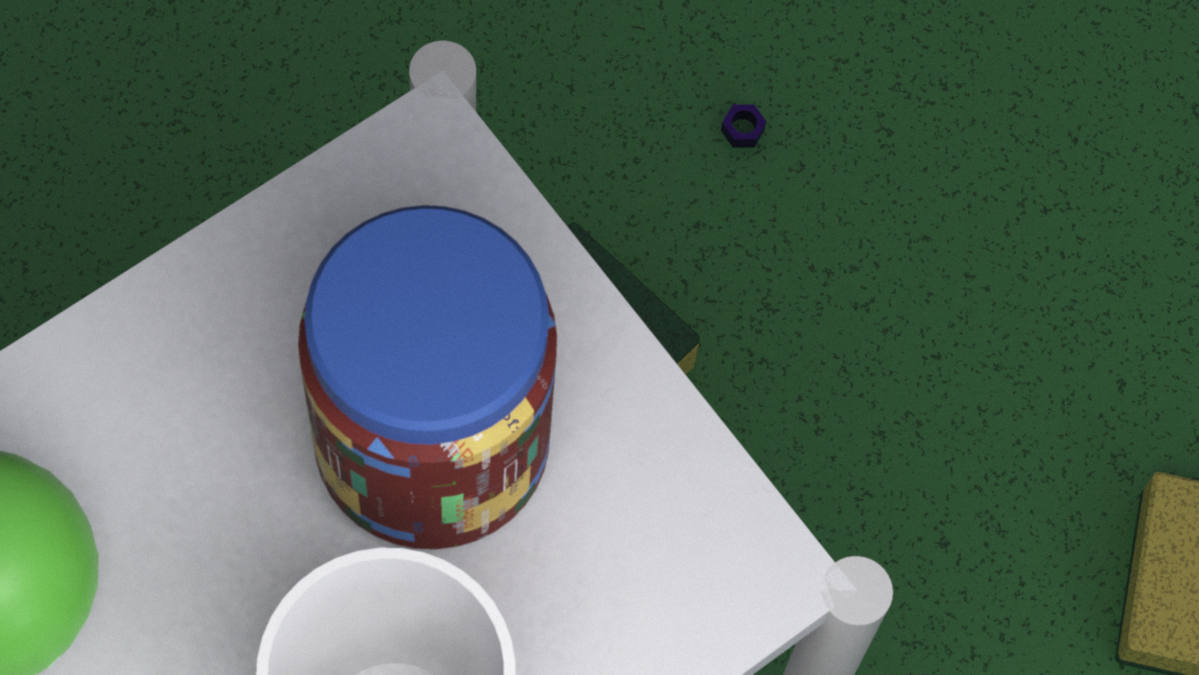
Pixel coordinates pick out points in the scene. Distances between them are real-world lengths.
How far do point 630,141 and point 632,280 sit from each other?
0.10 meters

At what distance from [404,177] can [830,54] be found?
21.85 inches

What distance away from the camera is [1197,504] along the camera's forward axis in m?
1.27

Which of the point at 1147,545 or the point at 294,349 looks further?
the point at 1147,545

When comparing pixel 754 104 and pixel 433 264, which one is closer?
pixel 433 264

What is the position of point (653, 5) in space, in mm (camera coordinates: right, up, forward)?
(28, 170, 1390)

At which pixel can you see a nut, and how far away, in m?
(748, 115), 1.363 m

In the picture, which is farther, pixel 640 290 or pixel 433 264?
pixel 640 290

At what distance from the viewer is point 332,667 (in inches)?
30.99

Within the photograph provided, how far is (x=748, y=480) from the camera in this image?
835 millimetres

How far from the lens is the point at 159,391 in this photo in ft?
2.75

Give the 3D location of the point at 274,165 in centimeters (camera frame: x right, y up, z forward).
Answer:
(-16.1, 8.5, 134.8)

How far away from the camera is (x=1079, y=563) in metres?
1.29

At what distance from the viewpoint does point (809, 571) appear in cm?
82.5

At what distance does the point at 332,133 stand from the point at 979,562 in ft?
1.25

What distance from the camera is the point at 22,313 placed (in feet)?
4.31

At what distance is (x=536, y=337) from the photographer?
735mm

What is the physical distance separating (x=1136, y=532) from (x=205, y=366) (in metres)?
0.59
